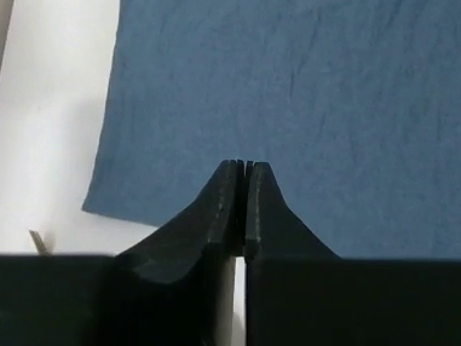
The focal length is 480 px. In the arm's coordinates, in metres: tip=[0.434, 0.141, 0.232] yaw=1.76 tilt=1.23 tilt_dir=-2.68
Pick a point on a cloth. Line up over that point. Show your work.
Cloth: pixel (344, 15)
Going straight down, the gripper lands at: (458, 208)
Offset right in the image ~ -0.071 m
Offset up in the image ~ 0.156 m
Image right, in the arm's axes = (cos(yaw), sin(yaw)) = (cos(1.76), sin(1.76)) = (-0.188, 0.982)
Image up, in the arm's axes = (-sin(yaw), cos(yaw)) = (-0.982, -0.188)
Move = offset right * image right + offset up * image up = -0.071 * (-0.188, 0.982) + 0.156 * (-0.982, -0.188) = (-0.140, -0.099) m
Target = tip + move = (0.434, 0.141) + (-0.140, -0.099) = (0.294, 0.042) m
Distance to move = sqrt((-0.140)**2 + (-0.099)**2) = 0.171 m
Lined up before the move (within 0.02 m)? 0.171 >= 0.02, so no
